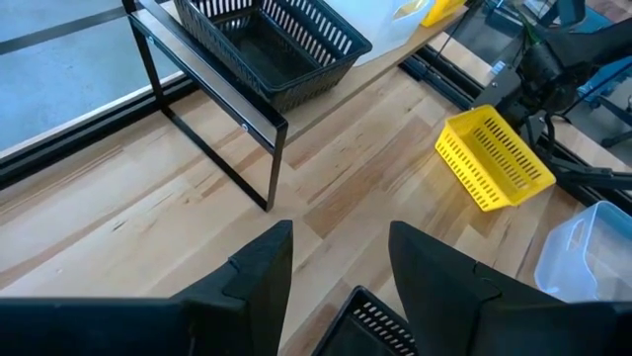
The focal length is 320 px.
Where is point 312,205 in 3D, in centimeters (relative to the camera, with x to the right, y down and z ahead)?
(-0.7, 3.1, 40.9)

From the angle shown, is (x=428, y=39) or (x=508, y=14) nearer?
(x=428, y=39)

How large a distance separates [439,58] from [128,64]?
146.4 centimetres

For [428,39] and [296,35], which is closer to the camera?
[296,35]

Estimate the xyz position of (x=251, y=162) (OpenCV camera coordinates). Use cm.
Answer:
(-8.7, -2.4, 41.9)

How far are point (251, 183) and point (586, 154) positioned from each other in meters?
0.60

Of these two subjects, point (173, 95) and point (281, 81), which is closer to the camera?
point (281, 81)

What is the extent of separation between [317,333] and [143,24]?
0.35 meters

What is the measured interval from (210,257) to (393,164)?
0.28 metres

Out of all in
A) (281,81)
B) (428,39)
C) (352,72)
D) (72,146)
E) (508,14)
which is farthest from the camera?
(508,14)

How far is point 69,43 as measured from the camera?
147.5cm

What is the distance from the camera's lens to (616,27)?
41.3cm

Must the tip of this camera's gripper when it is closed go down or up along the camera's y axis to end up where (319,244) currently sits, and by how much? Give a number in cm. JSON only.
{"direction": "down", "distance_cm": 5.8}

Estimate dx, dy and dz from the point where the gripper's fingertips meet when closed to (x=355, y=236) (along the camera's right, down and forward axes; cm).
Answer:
(3.7, 5.1, 29.2)

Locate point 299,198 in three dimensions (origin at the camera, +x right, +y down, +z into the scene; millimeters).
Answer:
(-24, 22, 410)

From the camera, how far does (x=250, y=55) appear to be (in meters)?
0.31

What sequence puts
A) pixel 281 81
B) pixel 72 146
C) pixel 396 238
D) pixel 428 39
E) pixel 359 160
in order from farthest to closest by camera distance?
pixel 359 160
pixel 428 39
pixel 72 146
pixel 281 81
pixel 396 238

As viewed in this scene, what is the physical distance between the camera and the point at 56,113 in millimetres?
1286

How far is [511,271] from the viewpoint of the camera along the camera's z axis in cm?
43.2

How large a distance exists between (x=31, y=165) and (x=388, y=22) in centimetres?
40.2

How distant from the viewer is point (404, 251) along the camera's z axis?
9.1cm

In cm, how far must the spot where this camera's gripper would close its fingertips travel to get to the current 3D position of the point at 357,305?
25.1

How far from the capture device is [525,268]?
0.44 metres

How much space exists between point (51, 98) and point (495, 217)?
1.66 metres

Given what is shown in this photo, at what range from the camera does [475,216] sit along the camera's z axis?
0.47 m

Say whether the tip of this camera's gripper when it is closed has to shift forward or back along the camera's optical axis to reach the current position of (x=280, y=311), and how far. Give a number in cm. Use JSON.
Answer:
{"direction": "back", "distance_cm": 2.5}

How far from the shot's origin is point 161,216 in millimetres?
356
